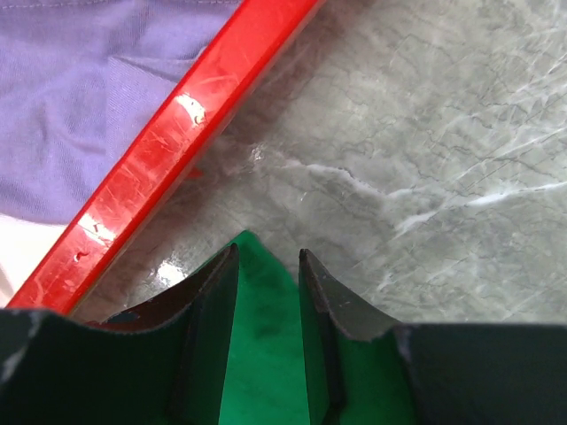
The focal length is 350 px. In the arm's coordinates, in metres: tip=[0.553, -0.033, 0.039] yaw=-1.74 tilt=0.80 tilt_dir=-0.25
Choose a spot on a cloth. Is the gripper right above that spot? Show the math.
Cloth: pixel (89, 66)
Going straight down, the gripper lands at: (266, 248)
Gap right in the picture ≈ -0.073 m
Gap up in the picture ≈ 0.078 m
Picture right, in the arm's axes = (cos(yaw), sin(yaw)) = (cos(-1.74), sin(-1.74)) = (-0.168, -0.986)
Picture up, in the arm's axes = (-sin(yaw), cos(yaw)) = (0.986, -0.168)
Move = gap right · picture right + gap up · picture up = -0.073 · (-0.168, -0.986) + 0.078 · (0.986, -0.168) = (0.089, 0.059) m
Target = tip + move = (0.553, -0.033) + (0.089, 0.059) = (0.642, 0.026) m
Length of the move = √(0.089² + 0.059²) = 0.107 m
Lined up (within 0.02 m)? 0.107 ≥ 0.02, so no
